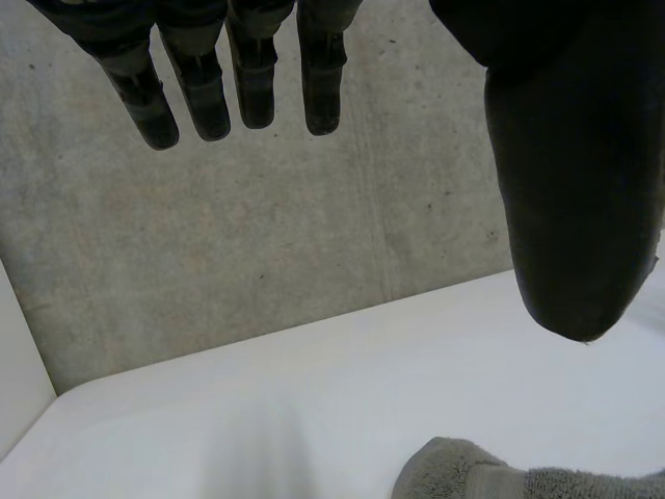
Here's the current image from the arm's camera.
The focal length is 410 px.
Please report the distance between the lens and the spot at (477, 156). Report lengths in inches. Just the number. 28
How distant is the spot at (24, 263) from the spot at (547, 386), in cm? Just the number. 72
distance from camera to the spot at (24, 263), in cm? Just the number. 61
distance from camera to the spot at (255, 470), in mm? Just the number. 392
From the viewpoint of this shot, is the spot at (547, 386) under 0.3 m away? no
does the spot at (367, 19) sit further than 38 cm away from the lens yes
